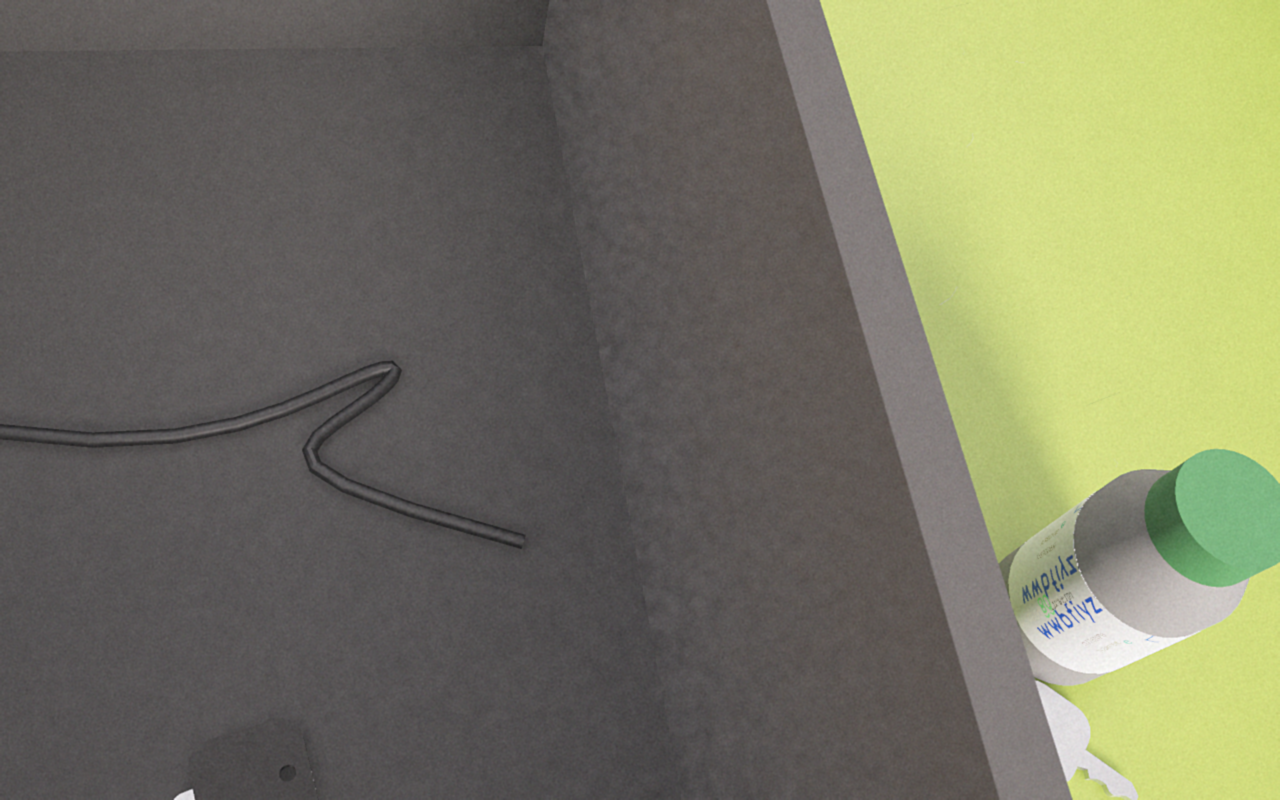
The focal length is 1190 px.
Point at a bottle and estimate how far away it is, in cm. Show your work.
Pixel: (1142, 564)
Endpoints: (1111, 480), (1183, 638)
Size in pixels = sqrt((1183 - 1111)^2 + (638 - 480)^2) = 174 px
Physical size ≈ 4.2 cm
Distance from the camera = focal length * physical size / size in pixels = 1190 * 4.2 / 174 = 28.7 cm
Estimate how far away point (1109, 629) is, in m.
0.301
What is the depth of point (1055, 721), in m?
0.333
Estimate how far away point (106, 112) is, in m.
0.365
